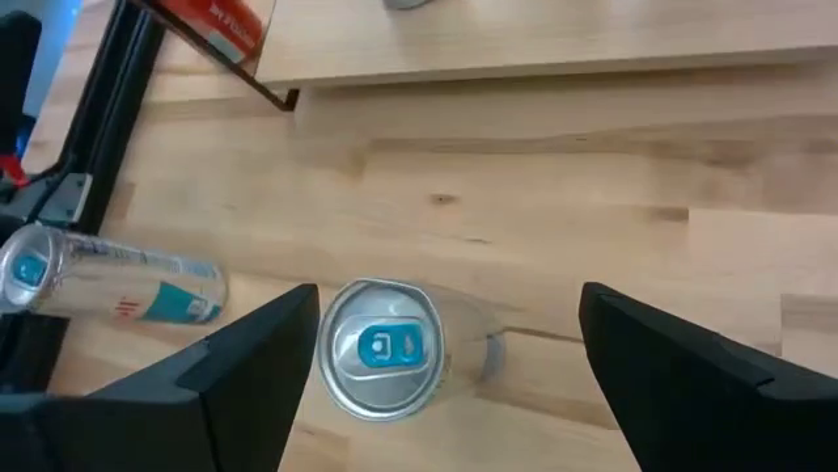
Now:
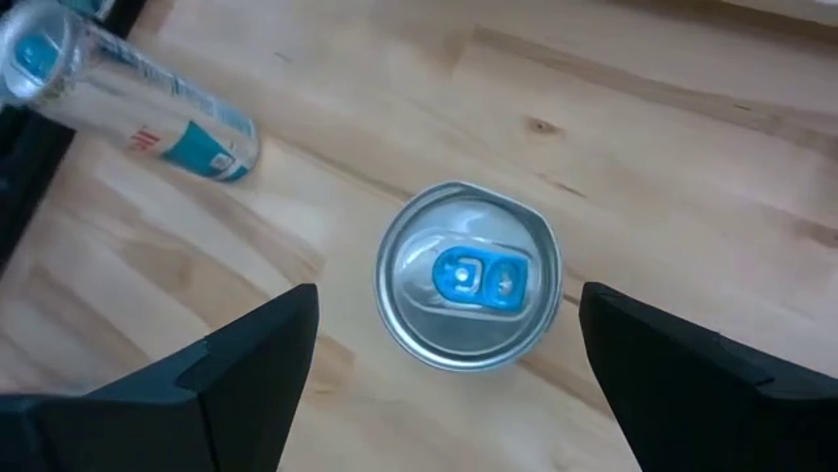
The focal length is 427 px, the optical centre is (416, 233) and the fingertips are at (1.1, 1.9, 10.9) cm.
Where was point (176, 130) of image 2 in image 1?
[150, 292]
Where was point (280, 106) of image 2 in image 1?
[236, 246]
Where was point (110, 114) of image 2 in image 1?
[94, 296]
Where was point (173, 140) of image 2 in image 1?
[150, 301]
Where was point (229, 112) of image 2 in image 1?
[194, 264]
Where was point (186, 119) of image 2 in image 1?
[158, 281]
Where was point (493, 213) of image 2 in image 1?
[391, 295]
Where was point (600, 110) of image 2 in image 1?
[481, 173]
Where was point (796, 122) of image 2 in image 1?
[621, 138]
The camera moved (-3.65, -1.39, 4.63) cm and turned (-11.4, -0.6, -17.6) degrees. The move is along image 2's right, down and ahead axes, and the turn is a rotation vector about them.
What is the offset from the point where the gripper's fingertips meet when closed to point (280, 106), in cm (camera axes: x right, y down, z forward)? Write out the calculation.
In image 1: (236, 246)
Lens distortion: small
With the camera's turn undone = (236, 246) rotated by (11.4, 0.6, 17.6) degrees = (254, 106)
Disparity in x = 254 − 280 = -26 px
Pixels from centre = 254 − 416 = -162 px
Depth = (focal length × move right − pixels from centre × move ahead) / disparity = (427 × (-3.65) − (-162) × 4.63) / (-26) = (-1558.55 − (-750.06)) / (-26) = -808.49 / (-26) = 31.1 cm
Right of the camera = (x − centre x) × depth / focal length = (280 − 416) × 31.1 / 427 = -9.9 cm
Down from the camera = (y − centre y) × depth / focal length = (106 − 233) × 31.1 / 427 = -9.2 cm
Offset = (right, down, depth) − fingertips = (-9.9, -9.2, 31.1) − (1.1, 1.9, 10.9) = (-11.0, -11.1, 20.2) cm
Between the fingers? no
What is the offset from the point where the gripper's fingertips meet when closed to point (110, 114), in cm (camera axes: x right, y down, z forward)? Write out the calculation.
In image 1: (94, 296)
Lens distortion: small
With the camera's turn undone = (94, 296) rotated by (11.4, 0.6, 17.6) degrees = (106, 112)
Disparity in x = 106 − 110 = -4 px, too small to triangulate
Depth ≈ 21.1 cm
Right of the camera ≈ -15.3 cm
Down from the camera ≈ -5.9 cm
Offset = (right, down, depth) − fingertips = (-15.3, -5.9, 21.1) − (1.1, 1.9, 10.9) = (-16.4, -7.8, 10.2) cm
Between the fingers? no
